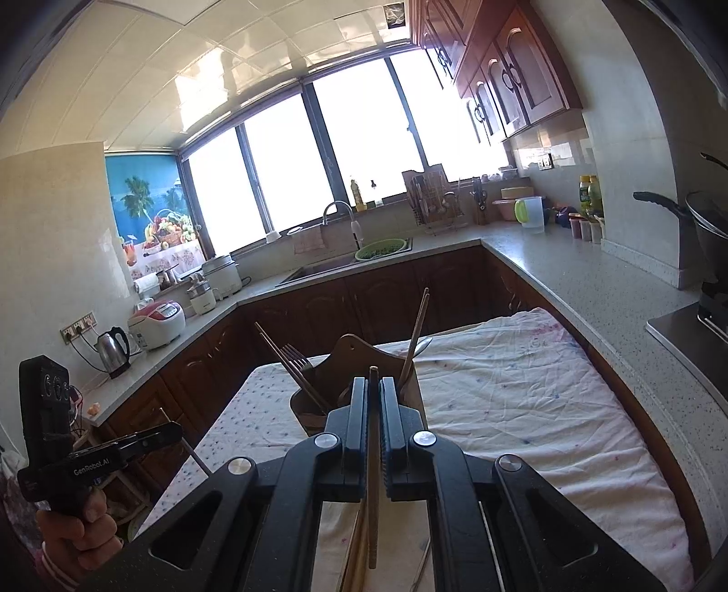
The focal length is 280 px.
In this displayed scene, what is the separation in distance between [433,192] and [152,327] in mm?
1684

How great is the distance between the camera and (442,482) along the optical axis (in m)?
0.06

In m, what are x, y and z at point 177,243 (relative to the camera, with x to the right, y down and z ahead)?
(-1.598, -0.570, 1.876)

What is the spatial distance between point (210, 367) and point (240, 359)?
9.92 inches

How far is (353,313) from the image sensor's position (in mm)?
1494

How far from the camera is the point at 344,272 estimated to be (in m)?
1.42

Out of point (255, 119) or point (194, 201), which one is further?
point (194, 201)

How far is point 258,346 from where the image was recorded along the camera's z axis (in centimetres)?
167.8

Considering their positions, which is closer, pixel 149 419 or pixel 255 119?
pixel 149 419

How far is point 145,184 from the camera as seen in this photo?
152.3 cm

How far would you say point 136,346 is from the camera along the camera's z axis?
3.931ft

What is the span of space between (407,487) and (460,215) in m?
1.71

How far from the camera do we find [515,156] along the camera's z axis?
5.200 feet

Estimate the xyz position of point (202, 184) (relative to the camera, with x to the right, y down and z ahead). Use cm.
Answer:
(-153.4, -117.1, 203.7)

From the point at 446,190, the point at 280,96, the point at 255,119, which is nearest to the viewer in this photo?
the point at 446,190

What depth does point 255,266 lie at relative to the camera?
209.6 centimetres

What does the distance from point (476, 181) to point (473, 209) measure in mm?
182
